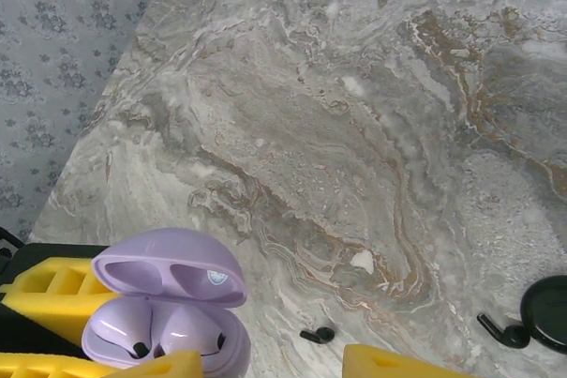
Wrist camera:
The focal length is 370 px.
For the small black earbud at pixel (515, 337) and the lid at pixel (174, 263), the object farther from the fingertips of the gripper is the small black earbud.
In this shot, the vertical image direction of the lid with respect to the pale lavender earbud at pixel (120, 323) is up.
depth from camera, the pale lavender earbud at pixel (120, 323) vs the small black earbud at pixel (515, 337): closer
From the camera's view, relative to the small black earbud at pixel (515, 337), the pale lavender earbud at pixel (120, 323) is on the left.
